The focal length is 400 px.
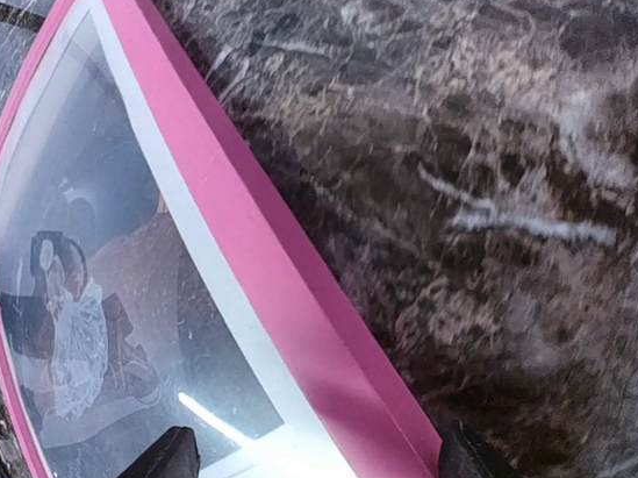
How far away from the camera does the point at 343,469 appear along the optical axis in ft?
0.378

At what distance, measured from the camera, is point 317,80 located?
13.5 cm

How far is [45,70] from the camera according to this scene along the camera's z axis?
0.872 ft

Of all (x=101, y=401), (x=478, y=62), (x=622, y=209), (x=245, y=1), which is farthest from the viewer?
(x=101, y=401)

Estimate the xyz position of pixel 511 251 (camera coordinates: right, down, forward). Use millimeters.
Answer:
(53, 3, 101)

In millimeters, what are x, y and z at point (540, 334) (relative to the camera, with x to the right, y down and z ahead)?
(61, 26, 96)

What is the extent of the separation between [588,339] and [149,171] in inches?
7.14

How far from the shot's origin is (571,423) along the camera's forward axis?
0.290 ft

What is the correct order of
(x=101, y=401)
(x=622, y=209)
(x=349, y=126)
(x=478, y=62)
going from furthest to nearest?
(x=101, y=401) → (x=349, y=126) → (x=478, y=62) → (x=622, y=209)

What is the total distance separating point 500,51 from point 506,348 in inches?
3.45

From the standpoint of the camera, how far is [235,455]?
0.139 meters

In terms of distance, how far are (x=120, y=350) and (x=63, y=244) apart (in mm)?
90

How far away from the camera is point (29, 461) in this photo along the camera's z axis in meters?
0.243

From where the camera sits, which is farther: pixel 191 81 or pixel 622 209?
pixel 191 81

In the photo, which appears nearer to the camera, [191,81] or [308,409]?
[308,409]

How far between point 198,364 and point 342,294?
0.073m

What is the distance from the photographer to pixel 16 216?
27.6 cm

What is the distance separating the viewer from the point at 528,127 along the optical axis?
0.100 metres

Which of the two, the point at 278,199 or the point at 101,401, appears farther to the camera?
the point at 101,401

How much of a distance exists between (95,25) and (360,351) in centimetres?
27.0

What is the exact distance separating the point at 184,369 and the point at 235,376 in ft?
0.096

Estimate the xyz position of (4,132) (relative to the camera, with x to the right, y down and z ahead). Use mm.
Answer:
(-321, -111, 309)

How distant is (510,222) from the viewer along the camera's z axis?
102mm
